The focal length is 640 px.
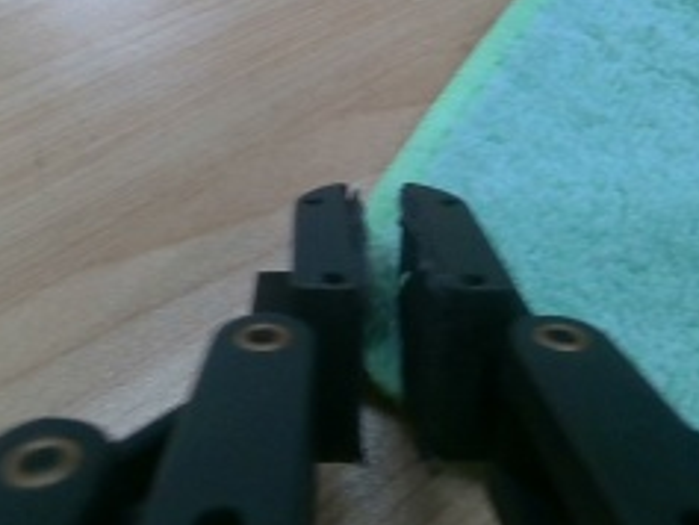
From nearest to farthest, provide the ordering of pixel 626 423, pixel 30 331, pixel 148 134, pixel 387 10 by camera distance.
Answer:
pixel 626 423 < pixel 30 331 < pixel 148 134 < pixel 387 10

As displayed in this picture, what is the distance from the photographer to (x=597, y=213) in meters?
0.11

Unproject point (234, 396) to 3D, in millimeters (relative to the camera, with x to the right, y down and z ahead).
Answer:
(-12, 14, 65)

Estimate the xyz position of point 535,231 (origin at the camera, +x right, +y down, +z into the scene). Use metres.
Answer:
(0.031, -0.005, 0.107)

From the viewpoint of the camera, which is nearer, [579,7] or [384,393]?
[384,393]

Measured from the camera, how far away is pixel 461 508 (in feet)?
0.32

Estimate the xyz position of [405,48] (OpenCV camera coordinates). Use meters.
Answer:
(0.012, -0.048, 0.142)

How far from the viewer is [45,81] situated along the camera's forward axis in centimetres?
13.0

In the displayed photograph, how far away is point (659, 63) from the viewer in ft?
0.44

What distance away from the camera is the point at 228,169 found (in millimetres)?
124

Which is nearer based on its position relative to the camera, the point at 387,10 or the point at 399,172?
the point at 399,172

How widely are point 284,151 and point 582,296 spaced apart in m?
0.06

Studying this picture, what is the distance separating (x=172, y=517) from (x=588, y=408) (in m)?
0.04

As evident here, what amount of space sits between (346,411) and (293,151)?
0.06 meters

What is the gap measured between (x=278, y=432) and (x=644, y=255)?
2.88 inches

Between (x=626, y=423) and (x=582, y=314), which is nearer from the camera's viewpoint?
(x=626, y=423)

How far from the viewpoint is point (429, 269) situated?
8.0cm

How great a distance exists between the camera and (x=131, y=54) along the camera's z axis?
0.443 ft

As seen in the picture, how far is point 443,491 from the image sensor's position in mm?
100

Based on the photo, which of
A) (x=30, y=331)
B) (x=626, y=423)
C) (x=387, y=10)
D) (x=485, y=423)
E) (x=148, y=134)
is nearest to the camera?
(x=626, y=423)

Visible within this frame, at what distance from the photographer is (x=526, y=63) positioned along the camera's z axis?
13.2 centimetres

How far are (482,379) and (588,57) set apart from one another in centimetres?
8.6

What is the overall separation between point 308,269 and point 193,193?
4.9 cm
